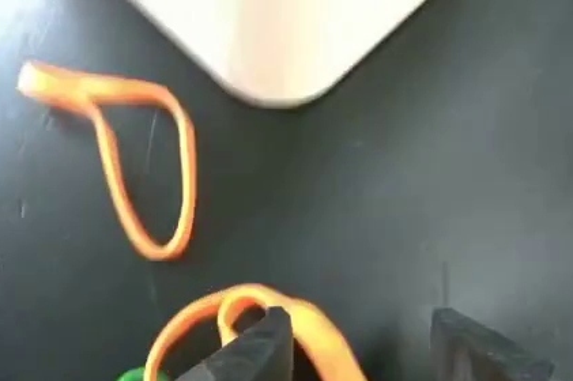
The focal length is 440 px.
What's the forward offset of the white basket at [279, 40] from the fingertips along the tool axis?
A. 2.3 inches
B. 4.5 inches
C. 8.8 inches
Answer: A.
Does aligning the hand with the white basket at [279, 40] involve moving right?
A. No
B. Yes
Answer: A.
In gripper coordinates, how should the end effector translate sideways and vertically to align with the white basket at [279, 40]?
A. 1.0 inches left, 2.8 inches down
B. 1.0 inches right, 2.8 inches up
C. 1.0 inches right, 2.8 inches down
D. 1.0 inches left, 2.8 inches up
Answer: D.
